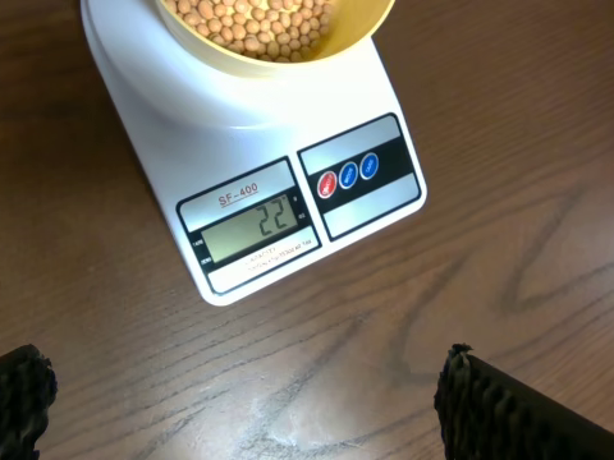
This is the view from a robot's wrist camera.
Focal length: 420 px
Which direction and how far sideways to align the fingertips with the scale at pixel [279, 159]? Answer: right 0.016 meters
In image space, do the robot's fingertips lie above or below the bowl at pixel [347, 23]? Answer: below
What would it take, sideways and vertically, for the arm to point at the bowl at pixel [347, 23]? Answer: right 0.045 meters / up 0.074 meters
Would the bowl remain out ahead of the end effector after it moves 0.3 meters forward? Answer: no
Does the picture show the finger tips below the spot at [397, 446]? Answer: no
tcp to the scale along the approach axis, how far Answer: 0.152 meters
